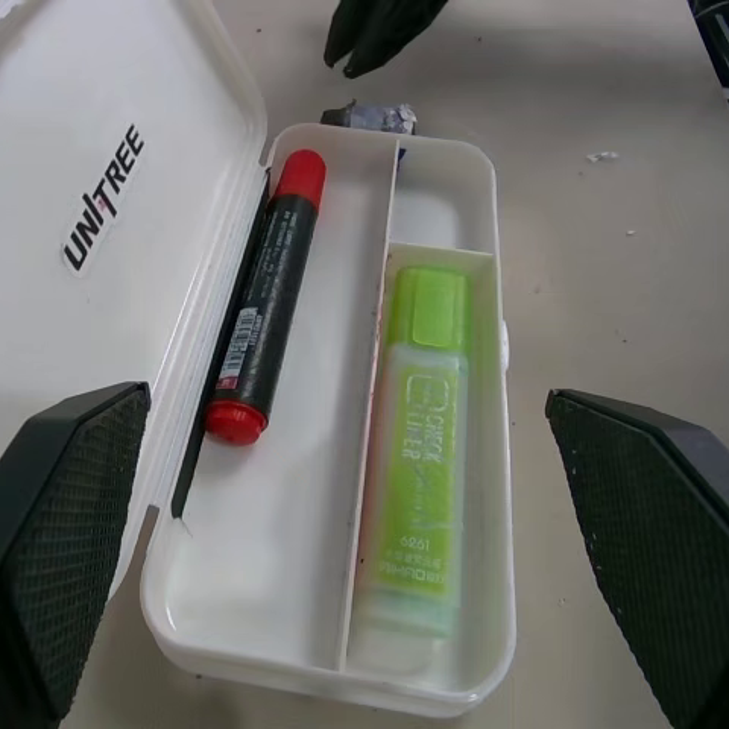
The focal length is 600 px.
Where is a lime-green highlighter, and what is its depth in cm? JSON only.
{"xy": [409, 565], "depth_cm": 14.3}
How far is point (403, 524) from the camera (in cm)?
14.8
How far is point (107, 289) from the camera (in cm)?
15.7
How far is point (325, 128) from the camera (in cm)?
23.1
